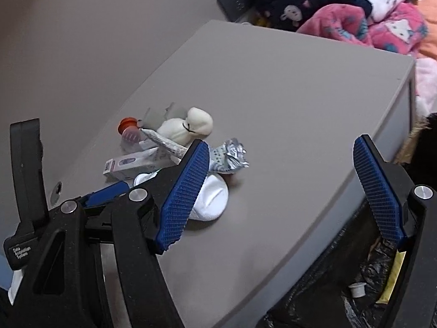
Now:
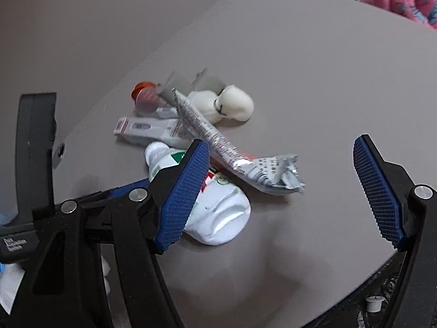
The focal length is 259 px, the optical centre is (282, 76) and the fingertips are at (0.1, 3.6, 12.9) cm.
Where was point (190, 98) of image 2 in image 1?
[161, 128]
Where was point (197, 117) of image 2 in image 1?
[167, 144]
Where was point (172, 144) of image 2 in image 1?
[154, 163]
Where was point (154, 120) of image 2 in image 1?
[138, 153]
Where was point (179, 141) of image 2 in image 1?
[162, 162]
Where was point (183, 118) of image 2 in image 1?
[159, 145]
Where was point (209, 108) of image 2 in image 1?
[179, 129]
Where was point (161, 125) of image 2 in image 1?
[144, 155]
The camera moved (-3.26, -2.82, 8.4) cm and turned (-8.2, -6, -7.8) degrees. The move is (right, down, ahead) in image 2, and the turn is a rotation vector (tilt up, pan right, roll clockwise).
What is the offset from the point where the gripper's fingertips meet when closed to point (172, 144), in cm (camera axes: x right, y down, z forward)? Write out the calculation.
In image 1: (154, 163)
Lens distortion: too large to triangulate
Depth ≈ 24.9 cm
Right of the camera ≈ -11.5 cm
Down from the camera ≈ 7.2 cm
Offset = (right, down, depth) - fingertips = (-11.5, 7.2, 24.9) - (0.1, 3.6, 12.9) = (-11.6, 3.6, 12.0) cm
Is that point where the fingertips would close? no
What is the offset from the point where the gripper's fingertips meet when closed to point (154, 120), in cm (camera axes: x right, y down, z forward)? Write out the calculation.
In image 1: (138, 153)
Lens distortion: too large to triangulate
Depth ≈ 28.4 cm
Right of the camera ≈ -15.5 cm
Down from the camera ≈ 5.3 cm
Offset = (right, down, depth) - fingertips = (-15.5, 5.3, 28.4) - (0.1, 3.6, 12.9) = (-15.6, 1.7, 15.5) cm
Is that point where the fingertips would close? no
